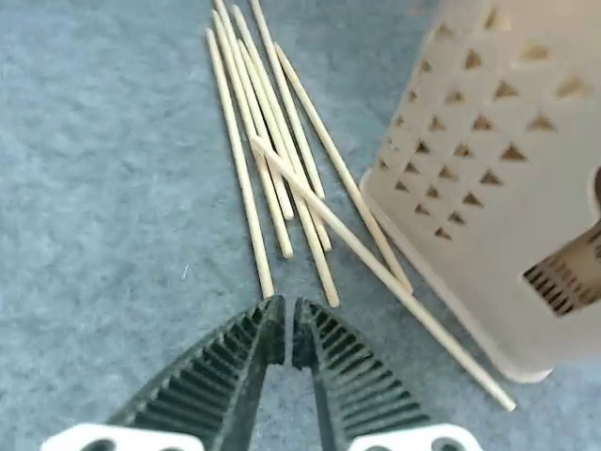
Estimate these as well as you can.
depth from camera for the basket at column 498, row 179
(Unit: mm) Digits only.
162
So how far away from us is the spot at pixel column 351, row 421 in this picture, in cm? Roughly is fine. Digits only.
8
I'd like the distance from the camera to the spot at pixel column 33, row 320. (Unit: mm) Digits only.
190
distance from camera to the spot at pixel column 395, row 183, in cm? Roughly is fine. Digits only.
22
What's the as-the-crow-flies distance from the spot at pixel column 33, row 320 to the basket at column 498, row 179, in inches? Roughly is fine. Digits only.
8
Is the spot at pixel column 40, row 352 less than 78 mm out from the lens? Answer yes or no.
no
